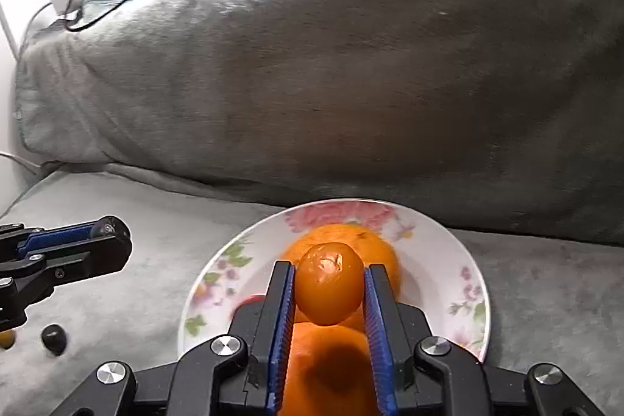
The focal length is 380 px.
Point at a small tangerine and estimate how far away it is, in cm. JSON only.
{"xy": [327, 282], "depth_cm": 11.1}
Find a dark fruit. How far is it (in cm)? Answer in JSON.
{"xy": [54, 338], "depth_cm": 22.3}
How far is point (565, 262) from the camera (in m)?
0.214
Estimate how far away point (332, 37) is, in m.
0.209
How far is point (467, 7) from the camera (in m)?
0.172
